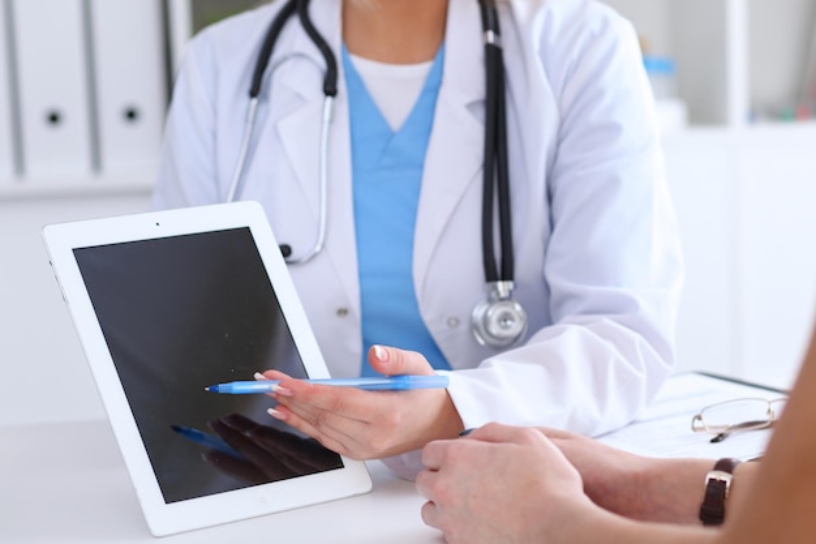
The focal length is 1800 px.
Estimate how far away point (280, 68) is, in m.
1.643
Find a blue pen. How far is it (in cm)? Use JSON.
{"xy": [338, 381], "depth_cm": 121.3}
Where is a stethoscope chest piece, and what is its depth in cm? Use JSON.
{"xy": [499, 317], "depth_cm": 149.6}
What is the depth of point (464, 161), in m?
1.576
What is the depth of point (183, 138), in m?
1.654
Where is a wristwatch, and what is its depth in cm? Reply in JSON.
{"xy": [717, 491], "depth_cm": 114.5}
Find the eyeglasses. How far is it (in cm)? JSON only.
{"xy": [737, 416], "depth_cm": 136.8}
